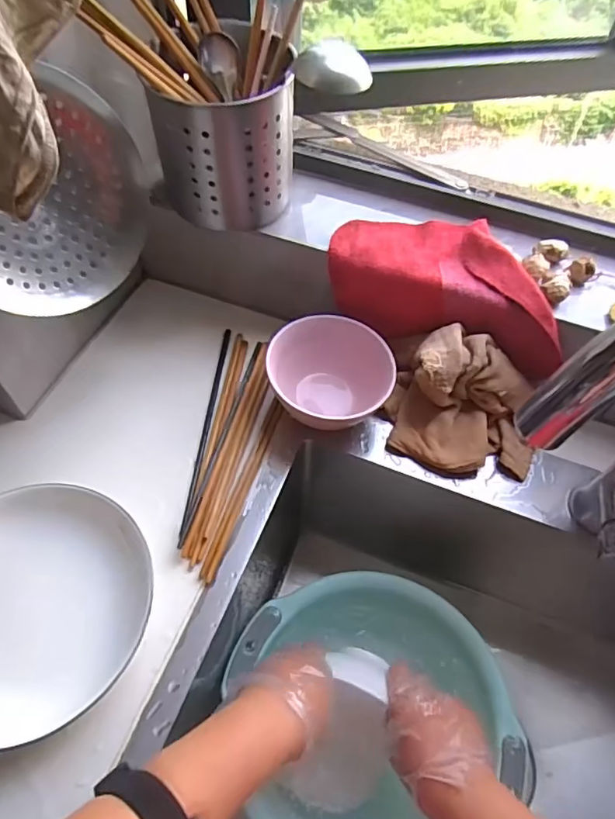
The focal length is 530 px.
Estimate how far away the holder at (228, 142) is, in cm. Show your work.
Edge pixels: (145, 87), (280, 216)
True size ≈ 17.3 cm
Size in the image = √((280 − 145)² + (216 − 87)²) = 187 px
Depth = focal length × true size / size in the image = 530 × 17.3 / 187 = 49.0 cm
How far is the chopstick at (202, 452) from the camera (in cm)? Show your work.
Edge pixels: (228, 329), (179, 548)
True size ≈ 21.6 cm
Size in the image = √((228 − 179)² + (548 − 329)²) = 224 px
Depth = focal length × true size / size in the image = 530 × 21.6 / 224 = 51.1 cm
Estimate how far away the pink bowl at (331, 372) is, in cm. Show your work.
Edge pixels: (266, 372), (397, 372)
True size ≈ 12.5 cm
Size in the image = 397 − 266 = 131 px
Depth = focal length × true size / size in the image = 530 × 12.5 / 131 = 50.6 cm
